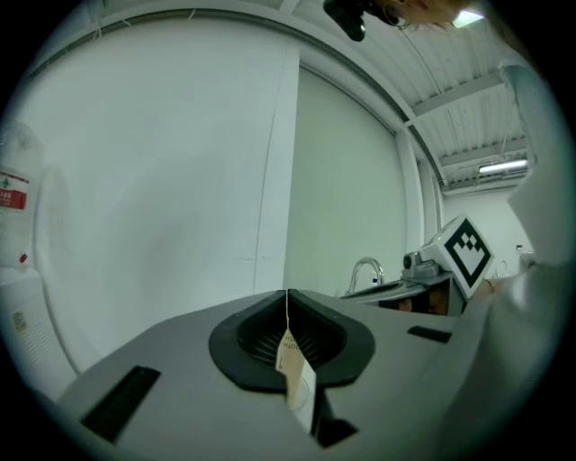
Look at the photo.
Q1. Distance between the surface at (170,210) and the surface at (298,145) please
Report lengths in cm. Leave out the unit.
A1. 64.4

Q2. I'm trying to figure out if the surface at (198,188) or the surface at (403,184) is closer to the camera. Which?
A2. surface at (198,188)

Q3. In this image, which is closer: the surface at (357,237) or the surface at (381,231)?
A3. surface at (357,237)

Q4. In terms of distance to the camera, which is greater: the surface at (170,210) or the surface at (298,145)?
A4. surface at (298,145)

